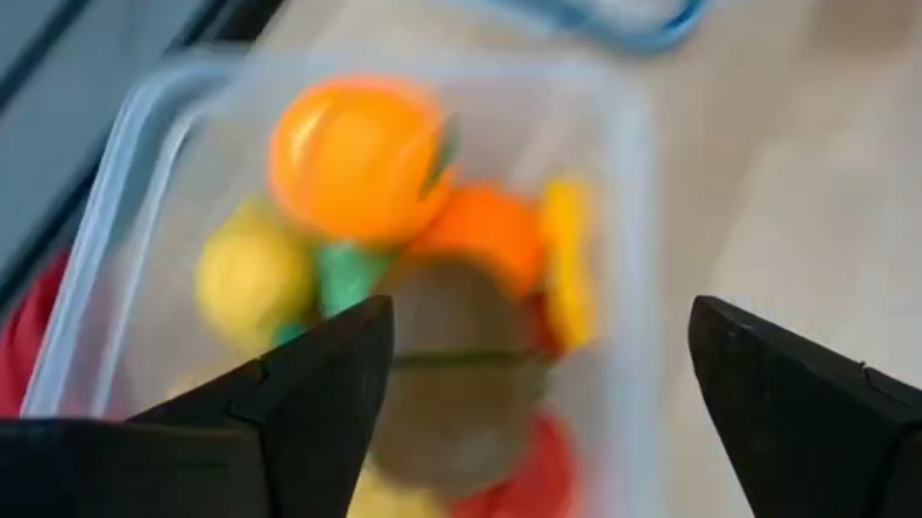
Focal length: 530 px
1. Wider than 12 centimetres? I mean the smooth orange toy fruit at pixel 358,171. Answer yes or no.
No.
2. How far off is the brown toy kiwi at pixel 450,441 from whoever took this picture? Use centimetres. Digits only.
13.6
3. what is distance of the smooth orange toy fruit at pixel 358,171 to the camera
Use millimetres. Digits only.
151
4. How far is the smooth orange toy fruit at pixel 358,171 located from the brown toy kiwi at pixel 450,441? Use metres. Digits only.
0.078
